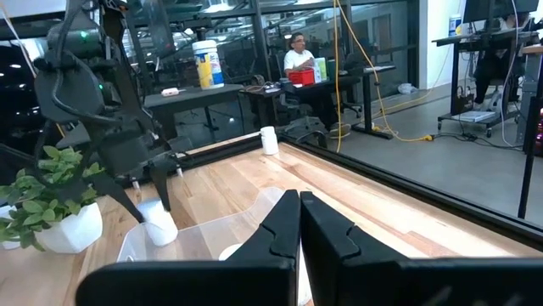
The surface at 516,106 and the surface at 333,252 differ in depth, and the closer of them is the surface at 333,252.
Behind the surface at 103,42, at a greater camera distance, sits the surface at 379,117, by 359 cm.
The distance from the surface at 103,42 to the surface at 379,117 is 399 cm.
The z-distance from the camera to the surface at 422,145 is 286 cm.
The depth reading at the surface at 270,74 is 351 cm.
